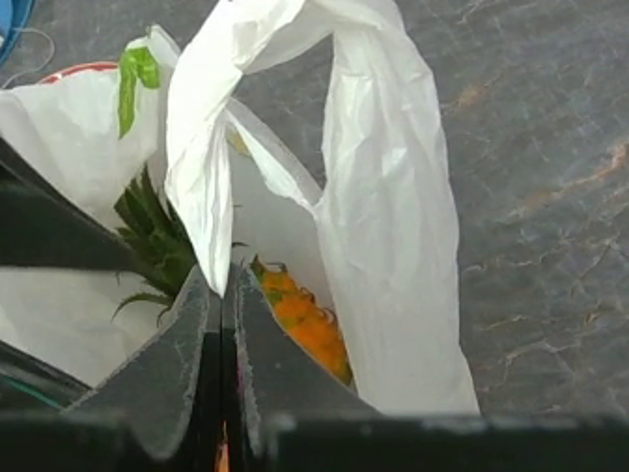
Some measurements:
### Does the spot at (114, 357) sit beyond the 20 cm mark from the camera?
yep

### Answer this for the image: the spot at (280, 4) closer to the camera than the spot at (615, 234)?
yep

### I need the actual distance from the spot at (96, 19) to the spot at (615, 234), not the on-screen one. Use centimetres. Tell me briefly.
Best guess: 50.8 cm.

### Based on this photo, what's the distance between the spot at (547, 323) and the spot at (114, 357)? Use centimetres. Tell me briefly.
Approximately 26.8 cm.

### whats closer to the camera the spot at (463, 215) or the spot at (96, 19)
Tell me briefly.
The spot at (463, 215), by the look of it.

### Please tell me the depth of the spot at (547, 323) as seen from the camera. Use centimetres. Tell me briefly.
Around 47.9 cm.

### Depth reading at the spot at (557, 277)? Use centimetres. Answer in a sentence.
It's about 49.0 cm away.

